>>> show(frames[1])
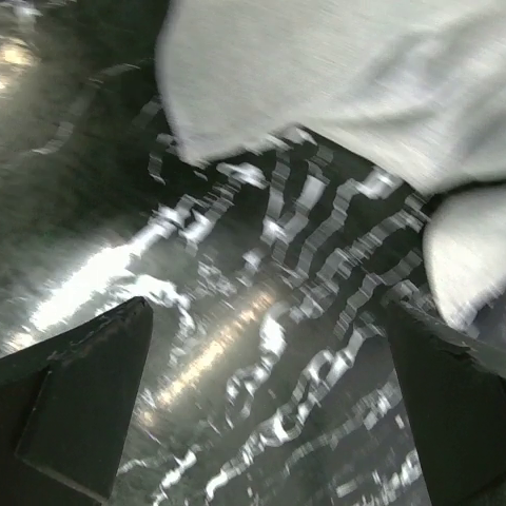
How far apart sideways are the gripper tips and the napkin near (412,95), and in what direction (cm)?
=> 6.9 centimetres to the right
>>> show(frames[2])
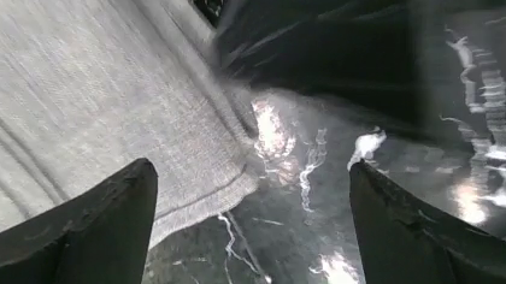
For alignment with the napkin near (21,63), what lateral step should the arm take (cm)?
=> 9.3 centimetres to the left
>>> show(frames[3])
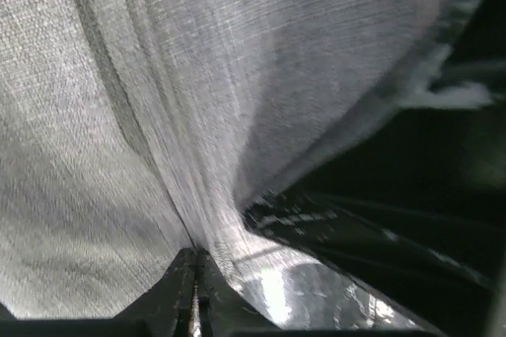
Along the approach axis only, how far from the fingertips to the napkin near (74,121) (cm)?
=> 1.3 centimetres
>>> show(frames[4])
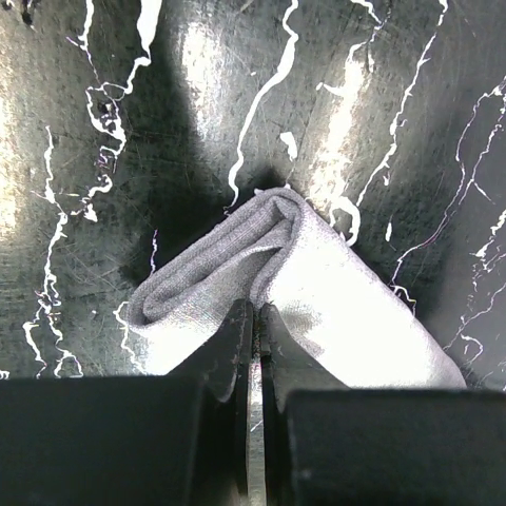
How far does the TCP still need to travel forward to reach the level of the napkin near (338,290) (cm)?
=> 1.4 centimetres
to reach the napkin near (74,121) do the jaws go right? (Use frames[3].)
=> no
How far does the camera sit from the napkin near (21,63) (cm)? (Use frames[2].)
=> 18.2 centimetres
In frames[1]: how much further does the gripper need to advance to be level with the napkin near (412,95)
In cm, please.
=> 11.2 centimetres
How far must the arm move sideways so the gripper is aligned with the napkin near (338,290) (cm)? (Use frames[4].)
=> 3.1 centimetres to the right
